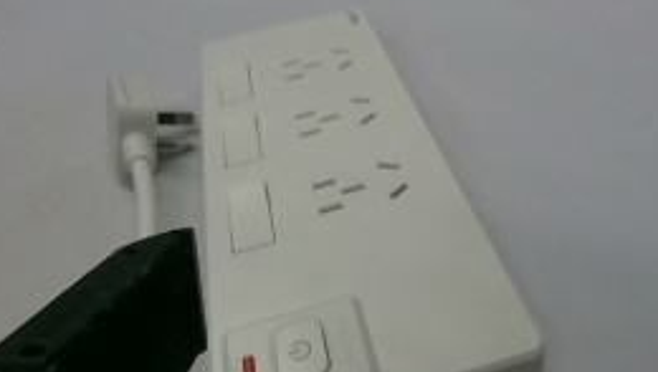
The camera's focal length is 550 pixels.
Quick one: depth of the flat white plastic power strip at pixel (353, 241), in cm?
about 17.0 cm
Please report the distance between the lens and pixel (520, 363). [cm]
about 13.1 cm
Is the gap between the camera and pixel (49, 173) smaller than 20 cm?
no
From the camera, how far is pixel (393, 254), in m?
about 0.163 m
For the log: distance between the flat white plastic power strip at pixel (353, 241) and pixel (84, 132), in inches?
about 7.3 in
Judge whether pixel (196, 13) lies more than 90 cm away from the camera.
no
